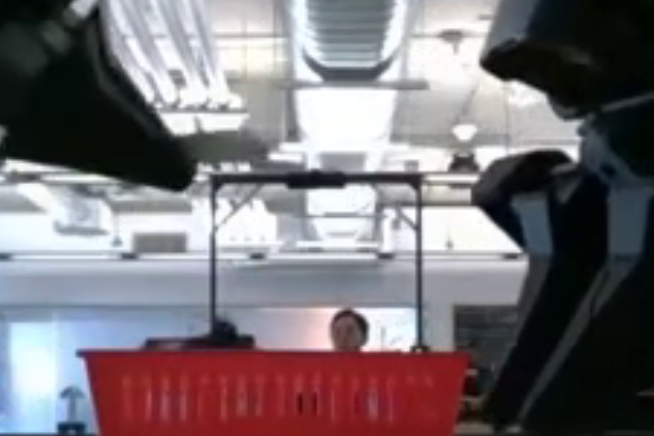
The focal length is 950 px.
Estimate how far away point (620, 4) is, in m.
0.246
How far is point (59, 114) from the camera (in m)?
0.364
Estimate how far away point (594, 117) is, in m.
0.313
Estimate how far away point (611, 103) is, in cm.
29.6
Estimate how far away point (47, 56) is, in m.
0.285
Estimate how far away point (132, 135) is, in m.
0.373
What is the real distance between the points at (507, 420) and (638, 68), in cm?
11.1
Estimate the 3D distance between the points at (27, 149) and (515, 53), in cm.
18.8
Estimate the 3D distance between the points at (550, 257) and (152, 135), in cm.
16.6
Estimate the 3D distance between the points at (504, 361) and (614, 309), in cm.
4.5
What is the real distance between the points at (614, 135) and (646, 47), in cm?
4.0
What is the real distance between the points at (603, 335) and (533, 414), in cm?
2.9
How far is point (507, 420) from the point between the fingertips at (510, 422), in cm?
1.1
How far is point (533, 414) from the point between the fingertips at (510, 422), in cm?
1.6
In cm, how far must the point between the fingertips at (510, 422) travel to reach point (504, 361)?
2.2
